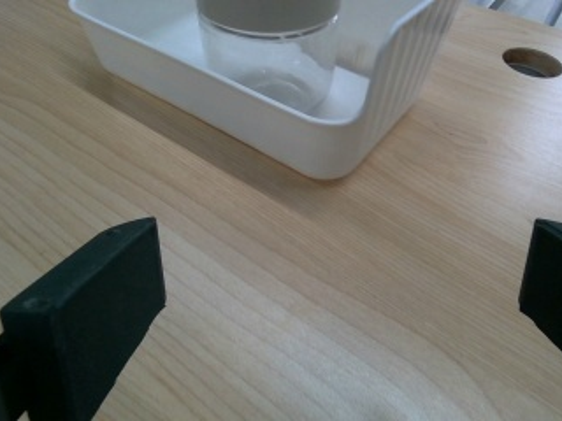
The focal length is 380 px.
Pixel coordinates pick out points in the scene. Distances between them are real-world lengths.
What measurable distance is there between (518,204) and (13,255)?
0.890ft

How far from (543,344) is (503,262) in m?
0.043

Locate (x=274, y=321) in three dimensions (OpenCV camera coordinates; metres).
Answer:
(-0.002, 0.050, 0.171)

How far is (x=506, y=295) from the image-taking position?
0.577 feet

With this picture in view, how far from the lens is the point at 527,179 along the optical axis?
0.734 ft

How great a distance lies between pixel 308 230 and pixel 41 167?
16.4cm

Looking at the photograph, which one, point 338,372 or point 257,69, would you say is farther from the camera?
point 257,69

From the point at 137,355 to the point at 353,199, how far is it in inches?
5.21

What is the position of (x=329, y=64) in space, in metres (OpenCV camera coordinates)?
(0.029, -0.087, 0.223)

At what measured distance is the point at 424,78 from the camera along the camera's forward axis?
0.242 meters

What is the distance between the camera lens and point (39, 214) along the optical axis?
0.696 feet

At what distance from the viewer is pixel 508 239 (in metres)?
0.196

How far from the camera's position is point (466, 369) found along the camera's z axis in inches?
6.10

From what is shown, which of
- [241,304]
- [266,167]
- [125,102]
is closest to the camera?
[241,304]

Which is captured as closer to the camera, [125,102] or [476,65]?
[125,102]

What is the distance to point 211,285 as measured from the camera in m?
0.183

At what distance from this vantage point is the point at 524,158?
236mm

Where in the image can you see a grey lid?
(269,11)
